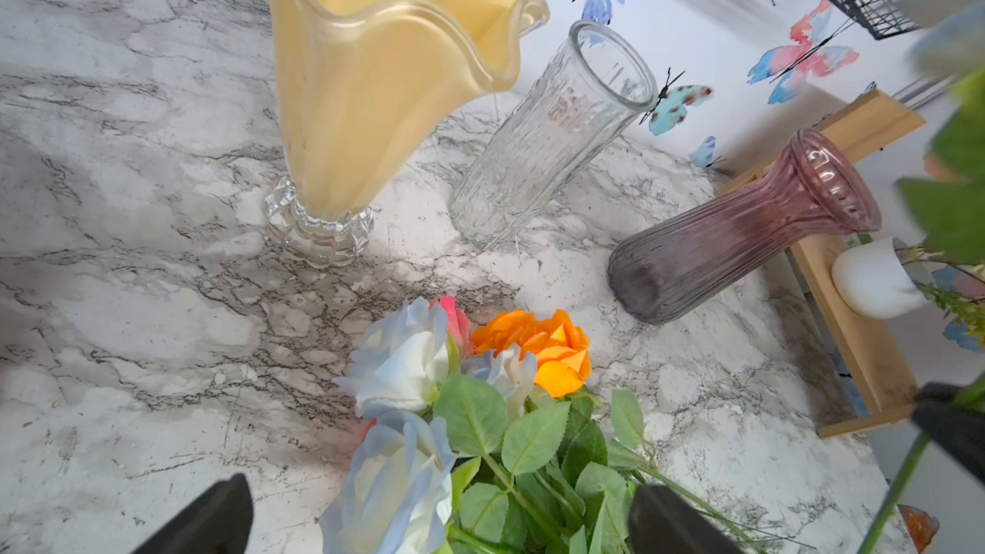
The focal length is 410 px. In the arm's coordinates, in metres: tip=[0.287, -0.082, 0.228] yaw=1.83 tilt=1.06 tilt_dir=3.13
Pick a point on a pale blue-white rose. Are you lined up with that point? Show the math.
Pale blue-white rose: pixel (382, 526)
Going straight down, the gripper lands at: (325, 515)
Gap right in the image ≈ 0.019 m
Gap up in the image ≈ -0.004 m
Image right, in the arm's axes = (cos(yaw), sin(yaw)) = (cos(1.83), sin(1.83)) = (-0.256, 0.967)
Image up, in the arm's axes = (-sin(yaw), cos(yaw)) = (-0.967, -0.256)
Move = gap right * image right + gap up * image up = 0.019 * (-0.256, 0.967) + (-0.004) * (-0.967, -0.256) = (-0.001, 0.019) m
Goal = tip + move = (0.287, -0.082) + (-0.001, 0.019) = (0.286, -0.063) m
Distance to move = sqrt((-0.001)^2 + 0.019^2) = 0.019 m
Lined up (within 0.02 m)? 0.019 < 0.02, so yes
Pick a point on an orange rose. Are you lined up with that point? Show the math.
Orange rose: pixel (553, 340)
Going straight down, the gripper lands at: (325, 515)
Gap right in the image ≈ 0.145 m
Gap up in the image ≈ 0.102 m
Image right, in the arm's axes = (cos(yaw), sin(yaw)) = (cos(1.83), sin(1.83)) = (-0.256, 0.967)
Image up, in the arm's axes = (-sin(yaw), cos(yaw)) = (-0.967, -0.256)
Move = gap right * image right + gap up * image up = 0.145 * (-0.256, 0.967) + 0.102 * (-0.967, -0.256) = (-0.136, 0.114) m
Goal = tip + move = (0.287, -0.082) + (-0.136, 0.114) = (0.151, 0.032) m
Distance to move = sqrt((-0.136)^2 + 0.114^2) = 0.177 m
Lined up (within 0.02 m)? 0.177 >= 0.02, so no
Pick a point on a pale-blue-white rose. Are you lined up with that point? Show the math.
Pale-blue-white rose: pixel (496, 368)
Going straight down, the gripper lands at: (325, 515)
Gap right in the image ≈ 0.086 m
Gap up in the image ≈ 0.072 m
Image right, in the arm's axes = (cos(yaw), sin(yaw)) = (cos(1.83), sin(1.83)) = (-0.256, 0.967)
Image up, in the arm's axes = (-sin(yaw), cos(yaw)) = (-0.967, -0.256)
Move = gap right * image right + gap up * image up = 0.086 * (-0.256, 0.967) + 0.072 * (-0.967, -0.256) = (-0.092, 0.065) m
Goal = tip + move = (0.287, -0.082) + (-0.092, 0.065) = (0.195, -0.017) m
Distance to move = sqrt((-0.092)^2 + 0.065^2) = 0.113 m
Lined up (within 0.02 m)? 0.113 >= 0.02, so no
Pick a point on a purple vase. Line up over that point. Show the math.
Purple vase: pixel (679, 261)
Going straight down, the gripper lands at: (325, 515)
Gap right in the image ≈ 0.320 m
Gap up in the image ≈ 0.210 m
Image right, in the arm's axes = (cos(yaw), sin(yaw)) = (cos(1.83), sin(1.83)) = (-0.256, 0.967)
Image up, in the arm's axes = (-sin(yaw), cos(yaw)) = (-0.967, -0.256)
Move = gap right * image right + gap up * image up = 0.320 * (-0.256, 0.967) + 0.210 * (-0.967, -0.256) = (-0.285, 0.256) m
Goal = tip + move = (0.287, -0.082) + (-0.285, 0.256) = (0.002, 0.174) m
Distance to move = sqrt((-0.285)^2 + 0.256^2) = 0.383 m
Lined up to begin with (within 0.02 m)? 0.383 >= 0.02, so no
